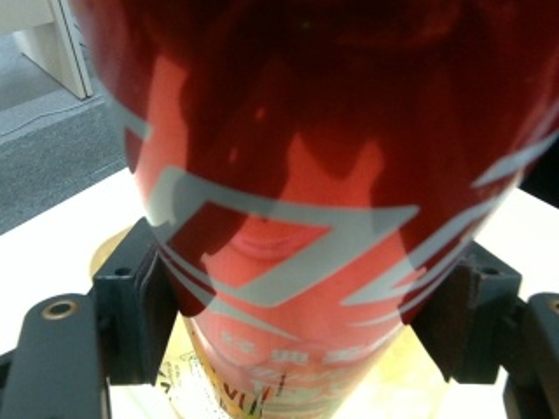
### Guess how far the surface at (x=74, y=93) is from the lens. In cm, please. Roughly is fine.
roughly 159 centimeters

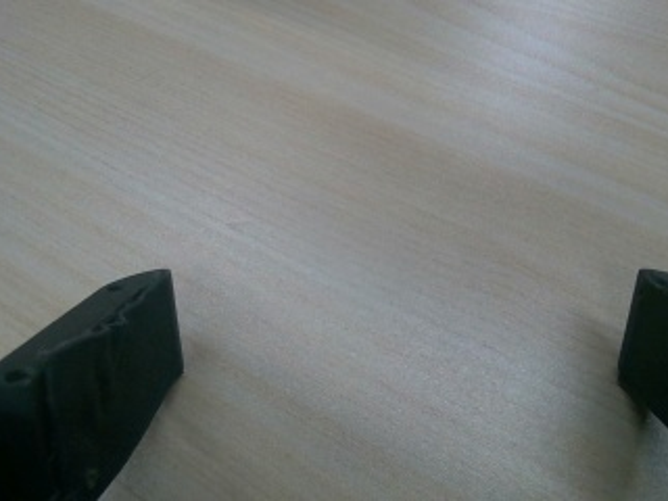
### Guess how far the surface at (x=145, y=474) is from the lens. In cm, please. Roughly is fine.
roughly 9 centimeters

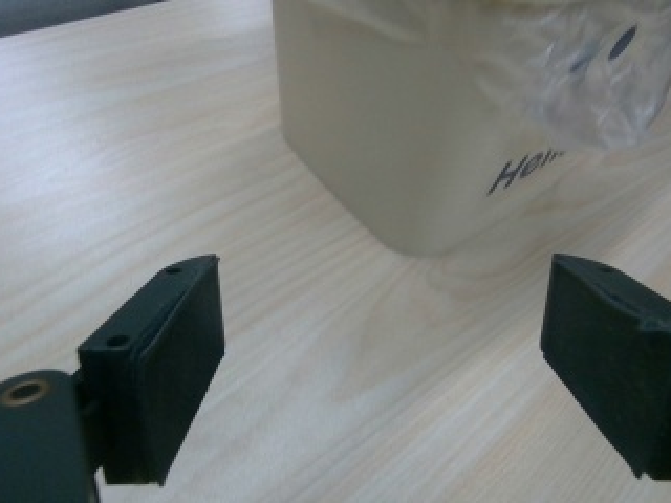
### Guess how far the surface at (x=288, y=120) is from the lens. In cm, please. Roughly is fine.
roughly 27 centimeters

